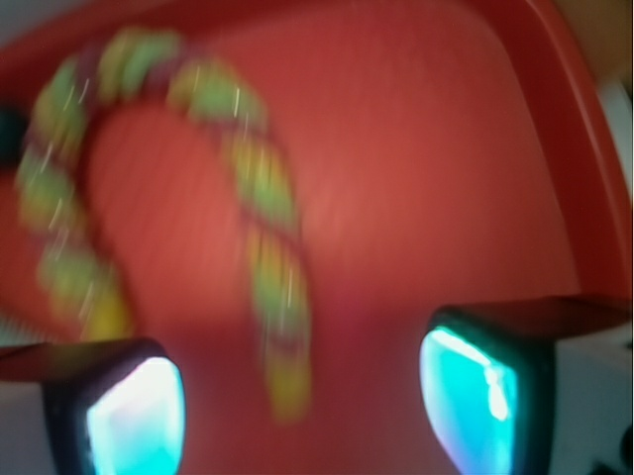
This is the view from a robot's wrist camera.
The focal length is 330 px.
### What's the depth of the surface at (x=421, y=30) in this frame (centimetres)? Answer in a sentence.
From where the picture was taken, the surface at (x=421, y=30) is about 10.0cm away.

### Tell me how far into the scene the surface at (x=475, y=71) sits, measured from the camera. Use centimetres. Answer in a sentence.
The camera is separated from the surface at (x=475, y=71) by 10.0cm.

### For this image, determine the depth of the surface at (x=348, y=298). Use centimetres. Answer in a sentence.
From the viewpoint of this photo, the surface at (x=348, y=298) is 9.9cm away.

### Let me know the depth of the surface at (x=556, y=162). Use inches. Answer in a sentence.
The z-distance from the camera to the surface at (x=556, y=162) is 3.8in.

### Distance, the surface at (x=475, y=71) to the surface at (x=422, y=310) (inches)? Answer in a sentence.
Between the surface at (x=475, y=71) and the surface at (x=422, y=310), the distance is 3.1in.

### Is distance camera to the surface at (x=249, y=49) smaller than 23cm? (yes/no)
yes

